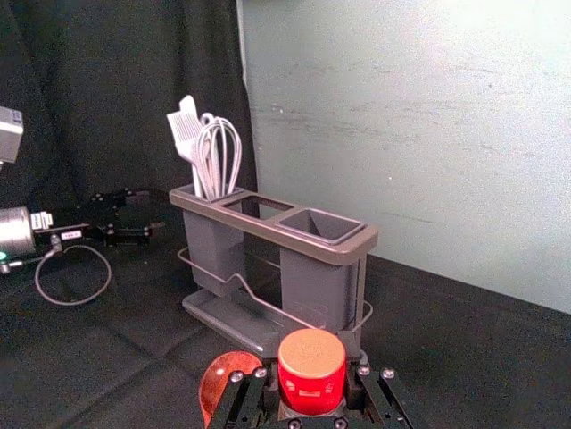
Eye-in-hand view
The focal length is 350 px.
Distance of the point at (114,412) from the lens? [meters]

It's roughly 0.324 meters from the lens.

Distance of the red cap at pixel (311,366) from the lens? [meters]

It's roughly 0.126 meters from the lens.

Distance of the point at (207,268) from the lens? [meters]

It's roughly 0.405 meters from the lens.

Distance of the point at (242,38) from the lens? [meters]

It's roughly 0.938 meters from the lens.

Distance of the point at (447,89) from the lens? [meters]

It's roughly 0.691 meters from the lens.

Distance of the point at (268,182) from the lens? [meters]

It's roughly 1.072 meters from the lens.

